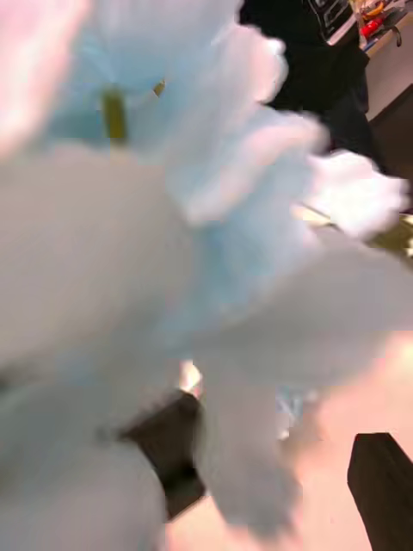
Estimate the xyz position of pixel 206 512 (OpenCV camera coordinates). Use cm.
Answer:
(0.5, 28.2, 40.0)

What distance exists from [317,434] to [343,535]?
98mm

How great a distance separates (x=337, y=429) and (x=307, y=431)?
1.39 inches

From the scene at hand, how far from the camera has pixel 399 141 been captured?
214.0 cm

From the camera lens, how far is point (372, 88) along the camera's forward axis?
2405 mm

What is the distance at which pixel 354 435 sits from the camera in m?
0.36

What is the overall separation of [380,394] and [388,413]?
0.02m

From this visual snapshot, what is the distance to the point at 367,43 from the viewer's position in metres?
1.52

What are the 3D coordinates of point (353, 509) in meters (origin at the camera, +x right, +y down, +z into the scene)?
(0.142, 0.219, 0.315)

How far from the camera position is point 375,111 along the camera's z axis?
2.48 meters

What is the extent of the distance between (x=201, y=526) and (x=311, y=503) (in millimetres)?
136

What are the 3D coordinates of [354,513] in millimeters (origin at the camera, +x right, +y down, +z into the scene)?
(143, 221, 312)

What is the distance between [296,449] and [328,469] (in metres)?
0.04

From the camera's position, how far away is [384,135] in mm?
2300

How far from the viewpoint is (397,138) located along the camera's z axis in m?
2.19

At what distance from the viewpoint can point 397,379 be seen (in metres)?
0.38

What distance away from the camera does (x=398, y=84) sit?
8.156ft
